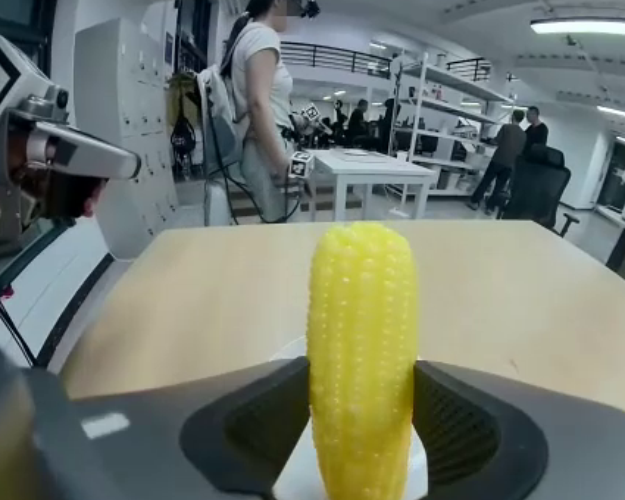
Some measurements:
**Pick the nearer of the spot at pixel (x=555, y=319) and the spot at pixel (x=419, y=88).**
spot at pixel (x=555, y=319)

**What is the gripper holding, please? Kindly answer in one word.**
Corn

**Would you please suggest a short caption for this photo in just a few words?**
Gripper holding an item in a workspace

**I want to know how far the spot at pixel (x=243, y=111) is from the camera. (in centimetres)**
76.0

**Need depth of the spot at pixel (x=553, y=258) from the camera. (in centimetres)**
30.5

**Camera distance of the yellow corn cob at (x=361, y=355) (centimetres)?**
8.6

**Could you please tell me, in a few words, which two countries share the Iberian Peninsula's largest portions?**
Spain and Portugal

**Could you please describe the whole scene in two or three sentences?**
A dark gripper holds a yellow corn cob upright above a light wooden table. Behind it is a bright indoor workspace with white shelving, a white table, lockers and an office chair. A person in a white T-shirt wearing a backpack stands nearby, and other people are visible farther back.

